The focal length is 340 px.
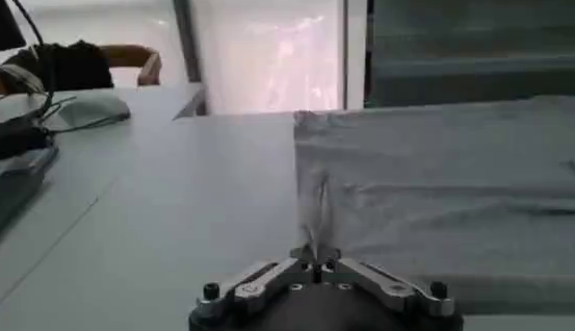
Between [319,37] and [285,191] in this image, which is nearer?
[285,191]

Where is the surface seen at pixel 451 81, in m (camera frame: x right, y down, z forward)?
(0.638, -0.324, 1.317)

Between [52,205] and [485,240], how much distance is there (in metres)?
0.378

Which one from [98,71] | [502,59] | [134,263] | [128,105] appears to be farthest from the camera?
[98,71]

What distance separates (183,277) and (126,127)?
1.127 feet

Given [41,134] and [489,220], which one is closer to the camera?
[489,220]

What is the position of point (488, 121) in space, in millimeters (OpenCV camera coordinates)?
(251, -55, 422)

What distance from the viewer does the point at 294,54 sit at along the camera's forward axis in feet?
5.108

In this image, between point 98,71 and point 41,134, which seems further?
point 98,71

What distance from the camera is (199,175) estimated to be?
364 mm

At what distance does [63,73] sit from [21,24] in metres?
0.521

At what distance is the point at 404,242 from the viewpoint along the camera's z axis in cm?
22.8

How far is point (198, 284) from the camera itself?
0.752 feet

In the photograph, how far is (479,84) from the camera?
132.2 cm

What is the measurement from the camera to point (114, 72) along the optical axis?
158.7cm

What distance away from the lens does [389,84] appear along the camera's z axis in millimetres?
1336

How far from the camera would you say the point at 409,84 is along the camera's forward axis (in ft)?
4.369

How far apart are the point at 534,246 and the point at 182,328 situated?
0.780 ft

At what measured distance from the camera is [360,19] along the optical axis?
885 millimetres

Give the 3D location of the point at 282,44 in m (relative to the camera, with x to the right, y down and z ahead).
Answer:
(-0.022, -0.542, 1.542)

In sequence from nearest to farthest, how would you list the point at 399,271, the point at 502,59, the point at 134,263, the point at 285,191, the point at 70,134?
the point at 399,271 < the point at 134,263 < the point at 285,191 < the point at 70,134 < the point at 502,59

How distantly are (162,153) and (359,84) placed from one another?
671 mm

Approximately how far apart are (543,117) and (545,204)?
0.752 ft
